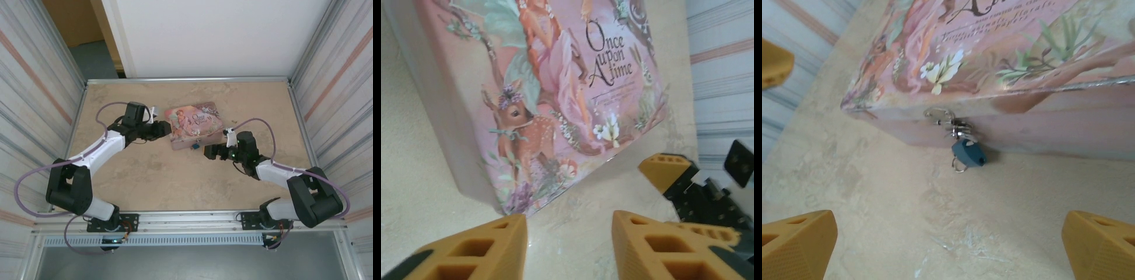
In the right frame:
To aim the arm at the pink tin @ 1006,53, jog it 0.027 m to the right and 0.062 m up.
The fingertips would draw level with the padlock @ 968,152 after a forward move of 0.083 m.
Judging by eye, the pink tin @ 1006,53 is 0.113 m from the camera.
Compared with the fingertips, the padlock @ 968,152 sits off to the side by 0.013 m to the right.
